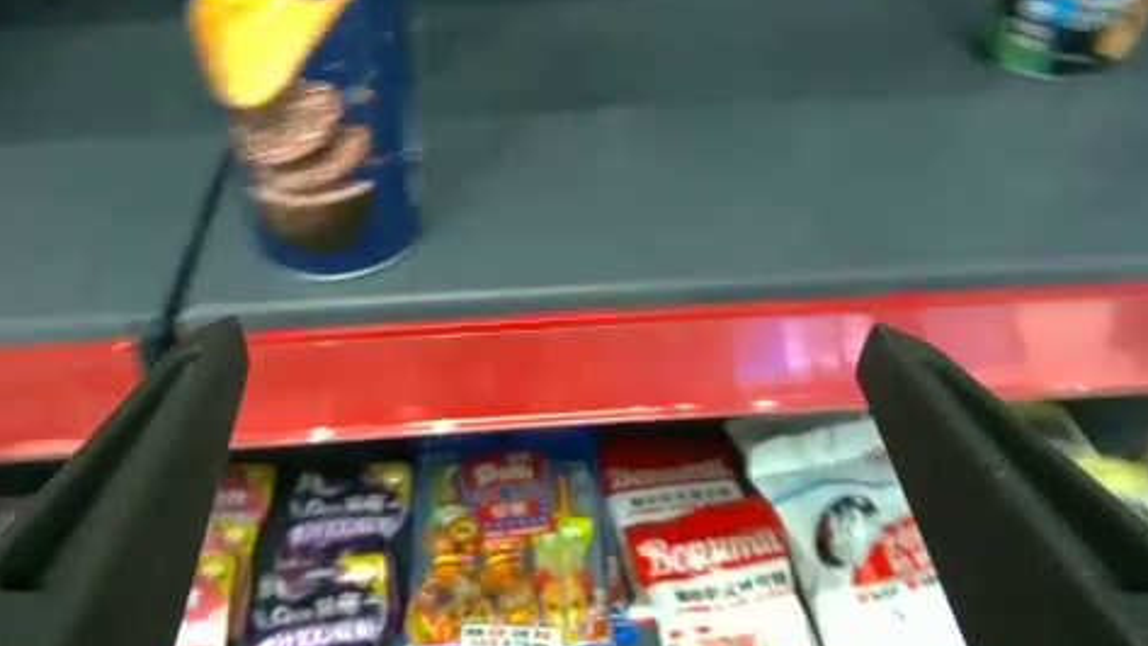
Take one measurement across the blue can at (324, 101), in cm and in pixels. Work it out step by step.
Real size ≈ 5.6 cm
Opposite edges: (229, 108), (408, 96)
Size in pixels = √((408 - 229)² + (108 - 96)²) = 179 px
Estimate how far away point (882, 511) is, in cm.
63.5
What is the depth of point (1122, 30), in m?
0.364
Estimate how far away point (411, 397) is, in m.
0.274
